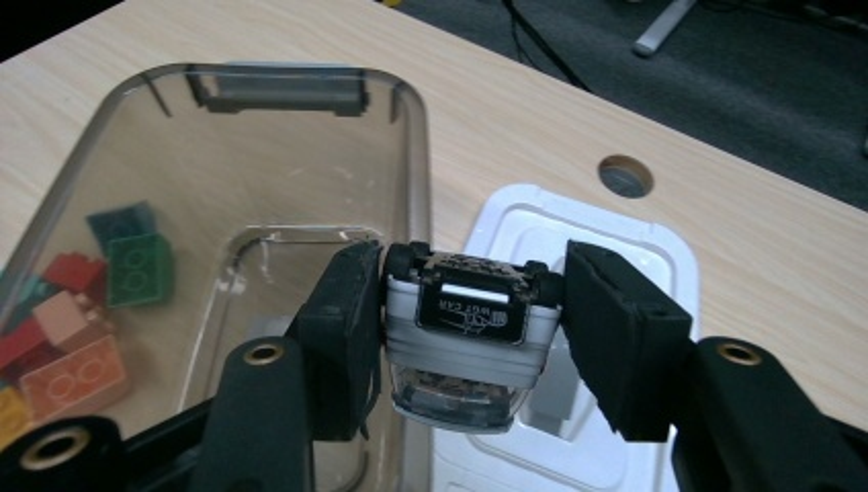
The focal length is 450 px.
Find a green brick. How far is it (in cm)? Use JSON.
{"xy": [140, 253], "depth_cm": 23.9}
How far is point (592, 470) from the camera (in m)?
0.25
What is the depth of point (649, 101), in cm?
142.0
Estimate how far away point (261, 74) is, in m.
0.25
